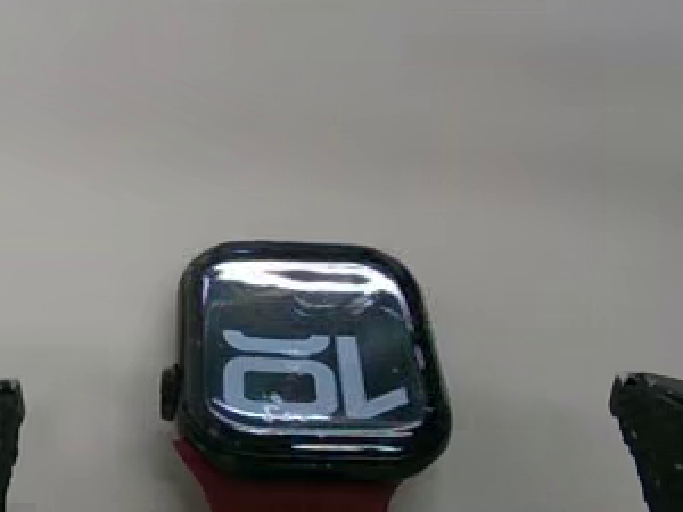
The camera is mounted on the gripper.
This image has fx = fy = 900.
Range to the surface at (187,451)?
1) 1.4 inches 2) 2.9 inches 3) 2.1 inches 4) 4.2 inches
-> 4
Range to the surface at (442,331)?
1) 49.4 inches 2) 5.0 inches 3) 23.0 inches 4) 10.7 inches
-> 2
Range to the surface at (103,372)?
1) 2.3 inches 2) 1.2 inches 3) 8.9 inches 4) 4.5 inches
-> 4
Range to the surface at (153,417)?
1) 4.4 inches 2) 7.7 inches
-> 1
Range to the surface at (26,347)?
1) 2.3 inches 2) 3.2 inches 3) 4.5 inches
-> 3
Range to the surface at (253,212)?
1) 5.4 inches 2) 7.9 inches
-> 1
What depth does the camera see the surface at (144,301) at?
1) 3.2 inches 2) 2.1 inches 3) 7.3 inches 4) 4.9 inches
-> 4
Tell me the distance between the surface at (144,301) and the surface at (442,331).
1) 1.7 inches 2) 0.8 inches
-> 1
